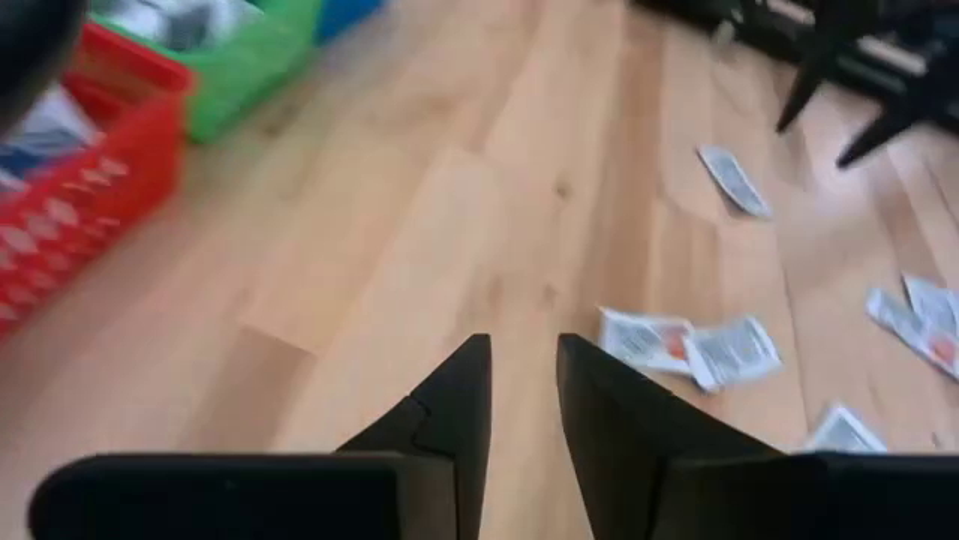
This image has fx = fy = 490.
Query: how far is the red bin at (77, 180) away from the gripper tips
Answer in a sentence.
Result: The gap is 15.1 cm.
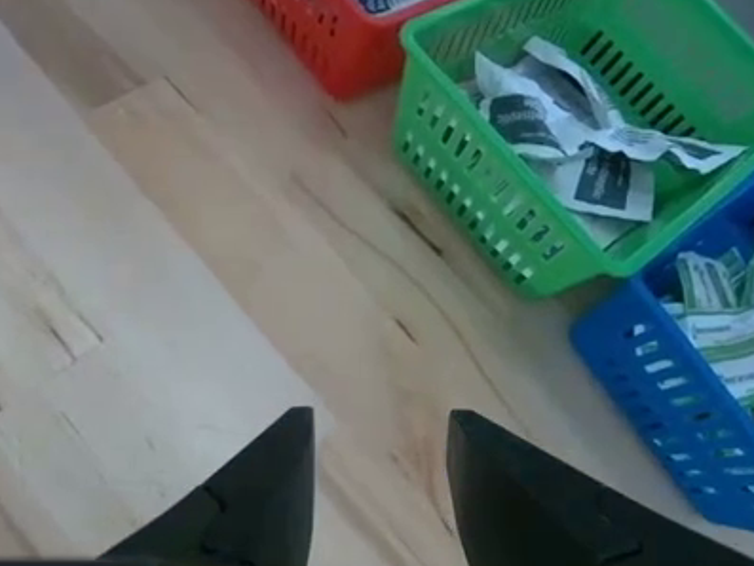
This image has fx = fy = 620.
Query: how far is the blue bin at (751, 335) away from the gripper tips
Answer in a sentence.
Result: The gap is 21.4 cm.
